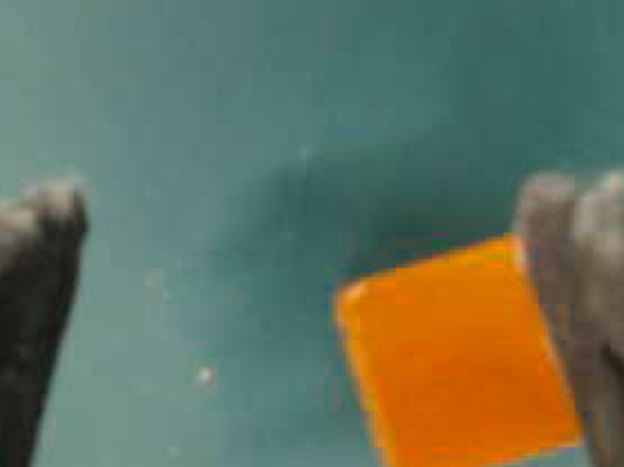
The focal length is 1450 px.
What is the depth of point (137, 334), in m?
0.177
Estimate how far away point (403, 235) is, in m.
0.177
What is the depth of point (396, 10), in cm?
17.9
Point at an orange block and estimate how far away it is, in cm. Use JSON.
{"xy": [455, 360], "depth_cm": 15.4}
